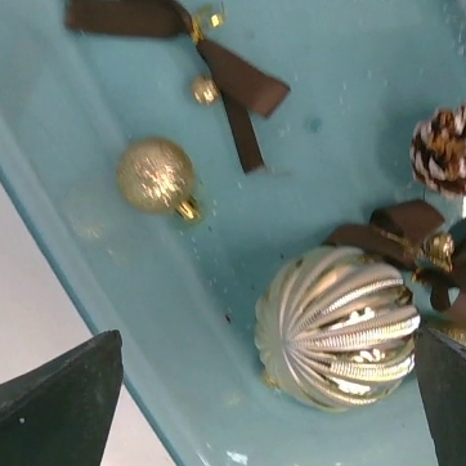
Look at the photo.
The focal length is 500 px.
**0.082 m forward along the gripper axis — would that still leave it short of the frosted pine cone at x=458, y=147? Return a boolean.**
true

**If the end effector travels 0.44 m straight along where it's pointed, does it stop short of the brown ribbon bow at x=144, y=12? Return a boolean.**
false

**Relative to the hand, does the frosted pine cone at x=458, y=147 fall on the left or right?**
right

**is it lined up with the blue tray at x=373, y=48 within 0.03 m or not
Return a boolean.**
false

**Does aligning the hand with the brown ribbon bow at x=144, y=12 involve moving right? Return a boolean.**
false

